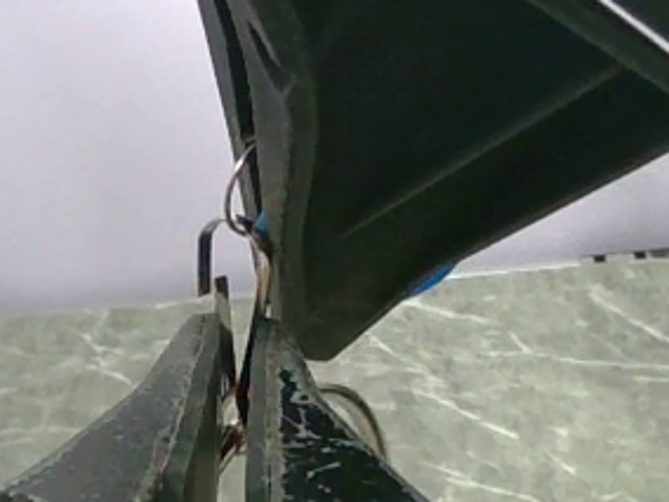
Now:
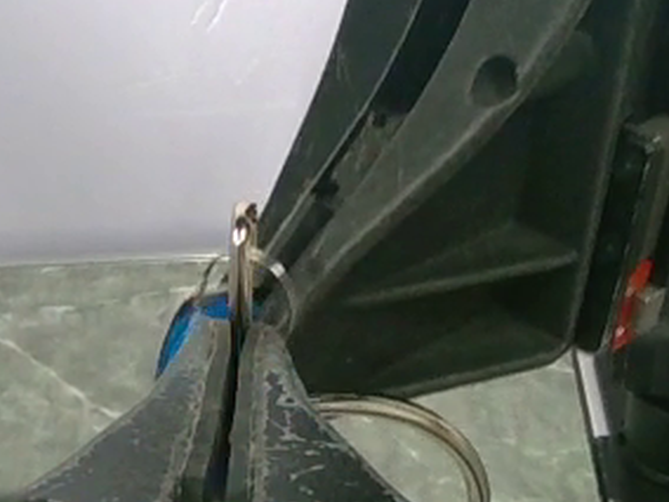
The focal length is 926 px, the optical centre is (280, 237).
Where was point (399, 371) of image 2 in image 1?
moved
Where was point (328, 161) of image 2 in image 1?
moved
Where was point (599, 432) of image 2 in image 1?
out of view
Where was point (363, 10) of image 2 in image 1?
moved
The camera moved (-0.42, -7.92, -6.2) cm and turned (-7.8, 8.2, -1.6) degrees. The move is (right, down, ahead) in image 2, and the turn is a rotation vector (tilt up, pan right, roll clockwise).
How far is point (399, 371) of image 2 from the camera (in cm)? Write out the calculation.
Same point in image 1: it moved, so can't triangulate
Estimated depth ≈ 17.9 cm
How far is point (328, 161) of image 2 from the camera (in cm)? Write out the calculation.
Same point in image 1: it moved, so can't triangulate
Estimated depth ≈ 16.7 cm
